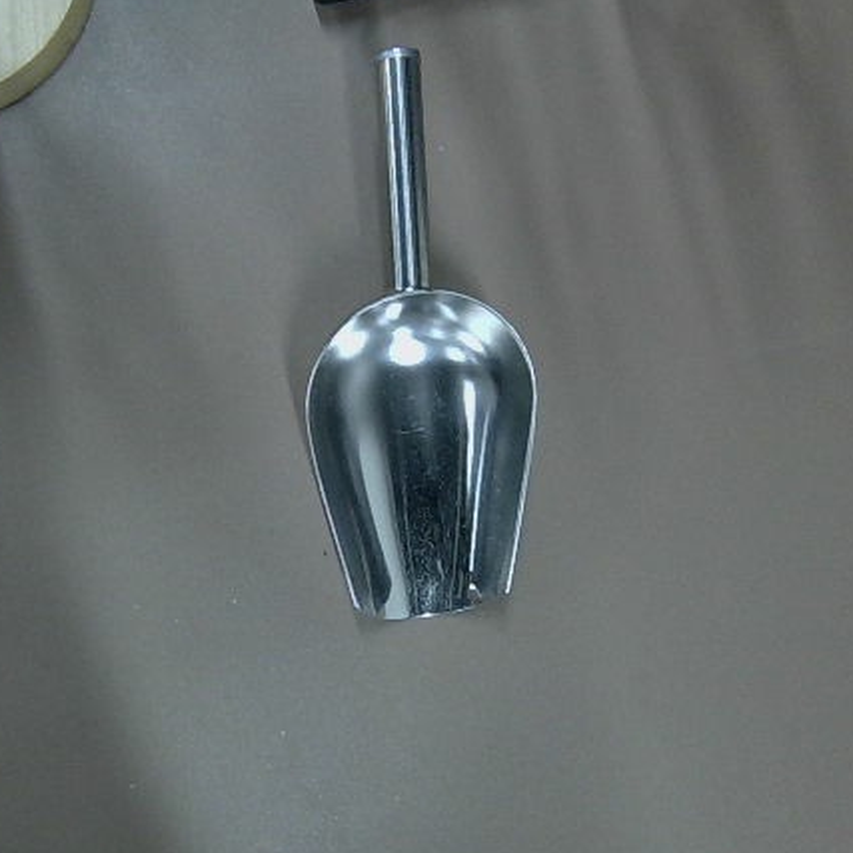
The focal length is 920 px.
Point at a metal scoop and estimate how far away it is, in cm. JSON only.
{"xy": [422, 388], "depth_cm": 38.7}
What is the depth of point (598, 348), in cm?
42.9
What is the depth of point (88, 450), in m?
0.404
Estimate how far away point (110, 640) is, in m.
0.407
